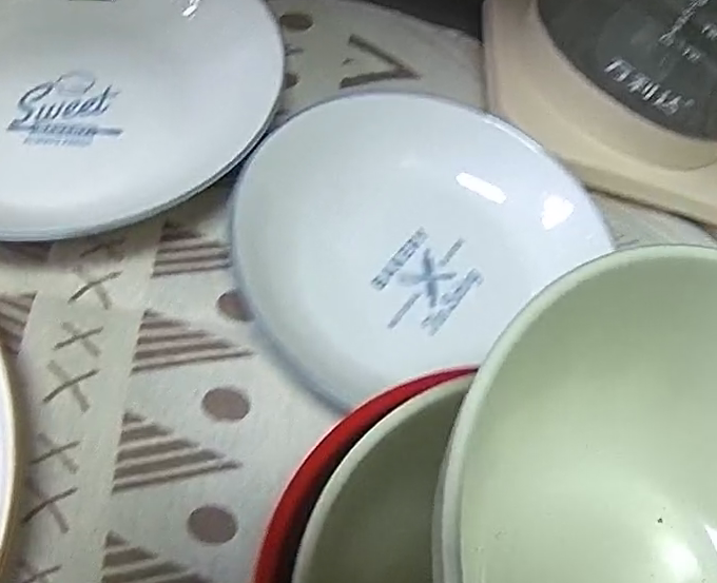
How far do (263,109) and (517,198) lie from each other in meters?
0.124

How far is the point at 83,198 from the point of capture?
322 millimetres

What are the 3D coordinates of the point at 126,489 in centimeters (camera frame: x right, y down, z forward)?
(-8.4, 6.7, 26.4)

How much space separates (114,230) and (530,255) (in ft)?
0.609

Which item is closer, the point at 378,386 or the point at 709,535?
the point at 709,535

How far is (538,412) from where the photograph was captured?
18.3cm

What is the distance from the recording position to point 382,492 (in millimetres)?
187

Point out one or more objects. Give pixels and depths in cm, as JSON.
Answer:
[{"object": "big green bowl", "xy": [708, 496], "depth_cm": 19.8}, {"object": "red-rimmed bowl", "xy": [282, 549], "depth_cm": 18.7}]

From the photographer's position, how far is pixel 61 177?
0.325 m

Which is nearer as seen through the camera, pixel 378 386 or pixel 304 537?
pixel 304 537

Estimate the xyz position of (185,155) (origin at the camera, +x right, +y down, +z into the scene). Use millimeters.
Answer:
(-76, -61, 336)

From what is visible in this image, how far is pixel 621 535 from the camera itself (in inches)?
7.65

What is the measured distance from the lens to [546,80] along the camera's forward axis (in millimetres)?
394

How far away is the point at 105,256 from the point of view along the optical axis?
31.3cm

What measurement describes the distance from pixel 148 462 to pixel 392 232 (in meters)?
0.147

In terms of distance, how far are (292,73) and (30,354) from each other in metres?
0.196

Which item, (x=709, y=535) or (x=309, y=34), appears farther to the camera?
(x=309, y=34)

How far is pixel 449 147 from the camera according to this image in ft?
1.196
